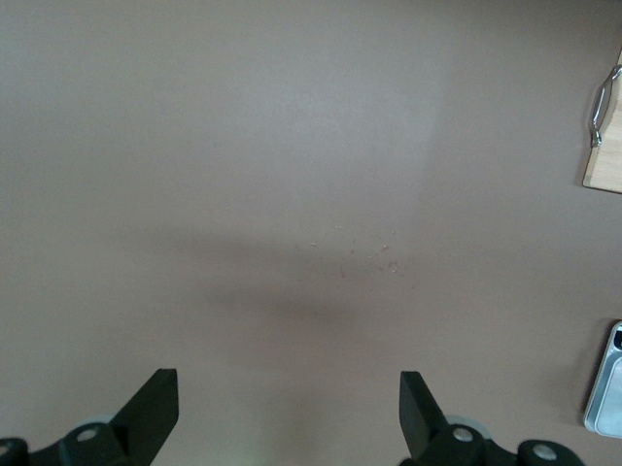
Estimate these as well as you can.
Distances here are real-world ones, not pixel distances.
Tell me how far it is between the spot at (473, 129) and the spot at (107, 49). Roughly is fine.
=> About 22 inches apart.
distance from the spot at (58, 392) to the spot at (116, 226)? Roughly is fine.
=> roughly 12 inches
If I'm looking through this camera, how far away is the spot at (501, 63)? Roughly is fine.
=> Estimated at 22 inches.
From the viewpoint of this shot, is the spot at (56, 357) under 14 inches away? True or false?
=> false
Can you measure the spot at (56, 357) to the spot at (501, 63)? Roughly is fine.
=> approx 33 inches
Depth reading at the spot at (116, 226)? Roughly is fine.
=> Roughly 23 inches from the viewpoint.
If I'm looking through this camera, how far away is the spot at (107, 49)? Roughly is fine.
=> Estimated at 21 inches.
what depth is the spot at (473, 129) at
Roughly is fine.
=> Around 22 inches.
